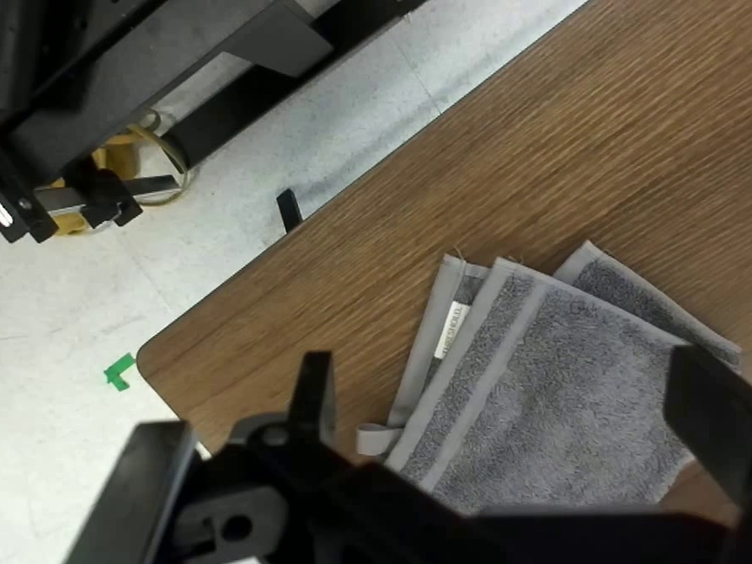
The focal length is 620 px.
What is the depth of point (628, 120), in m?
0.366
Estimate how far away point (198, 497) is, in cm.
10.6
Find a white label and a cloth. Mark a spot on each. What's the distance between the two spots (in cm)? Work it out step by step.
White label: pixel (456, 312), depth ≈ 40.2 cm
Cloth: pixel (539, 430), depth ≈ 41.6 cm
Gap in the image plane ≈ 9.8 cm
Depth gap = 41.6 - 40.2 = 1.4 cm
Straight-line distance = √(gap in the image plane² + depth gap²) = √(9.8² + 1.4²) = 9.9 cm
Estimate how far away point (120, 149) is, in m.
1.028
